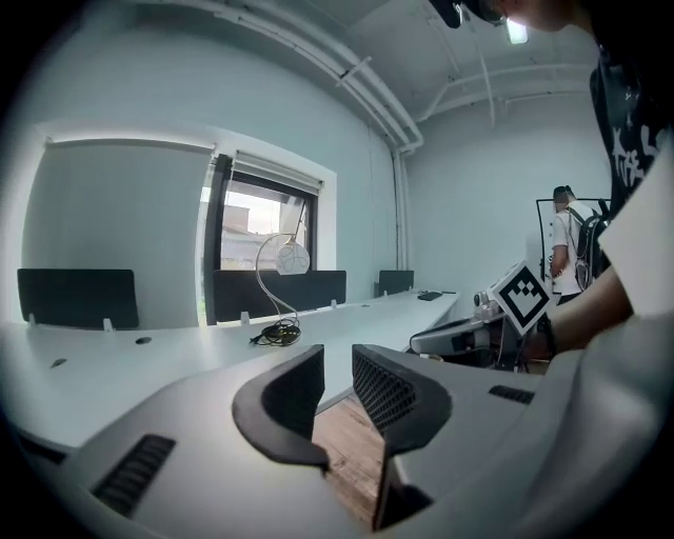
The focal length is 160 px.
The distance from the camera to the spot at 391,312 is 0.940 meters.
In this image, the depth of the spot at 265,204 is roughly 1.134 meters.
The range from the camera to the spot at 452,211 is 1.622 meters.
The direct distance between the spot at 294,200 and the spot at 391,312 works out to 1.197 meters.
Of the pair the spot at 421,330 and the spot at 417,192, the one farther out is the spot at 417,192.
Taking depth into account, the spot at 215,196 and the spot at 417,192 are 2.241 meters apart.
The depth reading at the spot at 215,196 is 0.781 meters.
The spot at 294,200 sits 1.324 meters from the camera.
